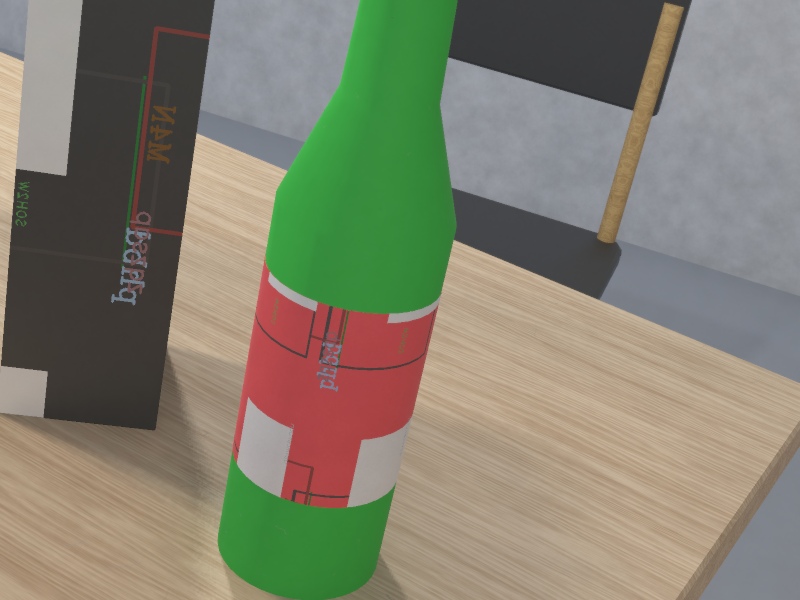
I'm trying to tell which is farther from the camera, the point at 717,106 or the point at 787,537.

point at 717,106

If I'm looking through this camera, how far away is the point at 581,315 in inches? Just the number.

28.3

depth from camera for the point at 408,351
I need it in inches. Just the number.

16.7

